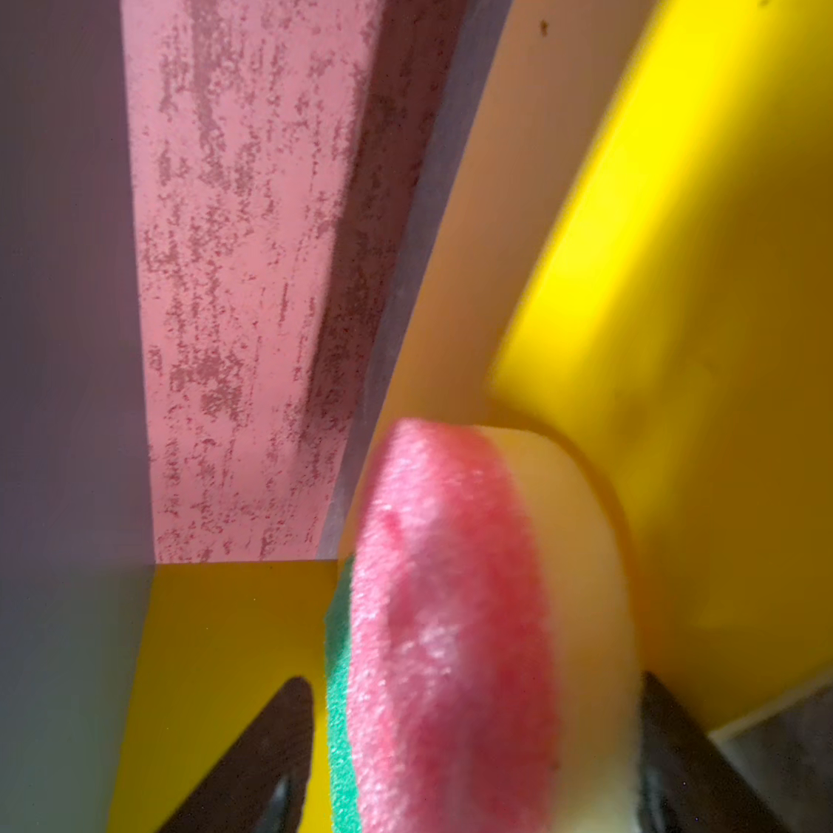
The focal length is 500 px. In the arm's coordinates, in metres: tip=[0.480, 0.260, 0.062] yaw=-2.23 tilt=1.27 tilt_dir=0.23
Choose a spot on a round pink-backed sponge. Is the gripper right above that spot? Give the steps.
Round pink-backed sponge: pixel (448, 638)
Going straight down, the gripper lands at: (456, 699)
Error right in the image ≈ 0.007 m
Error up in the image ≈ 0.012 m
Image right, in the arm's axes = (cos(yaw), sin(yaw)) = (cos(-2.23), sin(-2.23)) = (-0.612, -0.790)
Image up, in the arm's axes = (-sin(yaw), cos(yaw)) = (0.790, -0.612)
Move = error right × image right + error up × image up = 0.007 × (-0.612, -0.790) + 0.012 × (0.790, -0.612) = (0.005, -0.013) m
New position = tip + move = (0.480, 0.260) + (0.005, -0.013) = (0.485, 0.247) m
Distance to move = √(0.005² + (-0.013)²) = 0.014 m
Lined up (within 0.02 m)? 0.014 < 0.02, so yes
